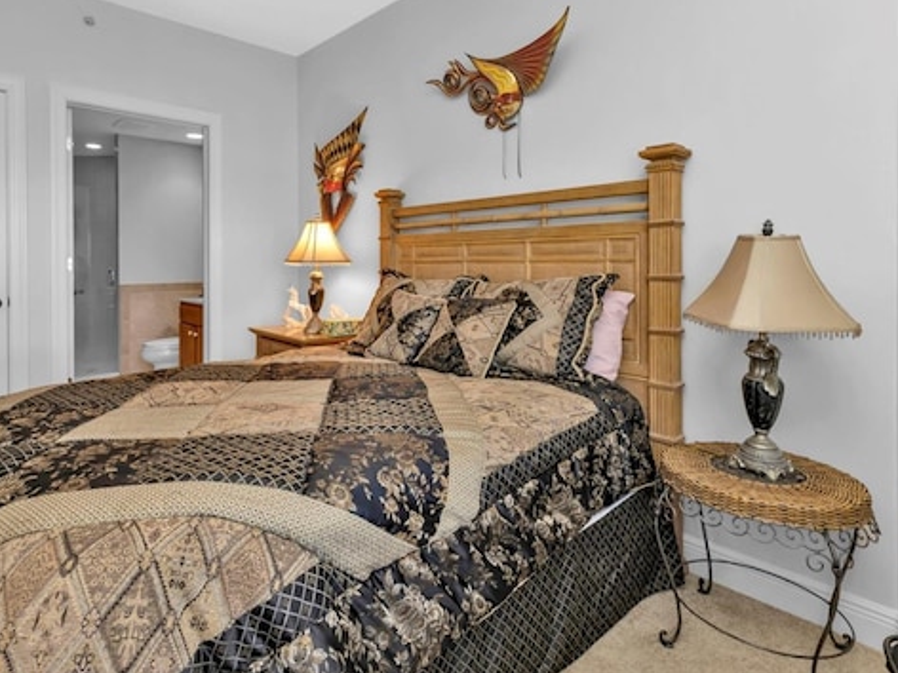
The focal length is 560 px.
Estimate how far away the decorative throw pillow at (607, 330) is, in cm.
216.1
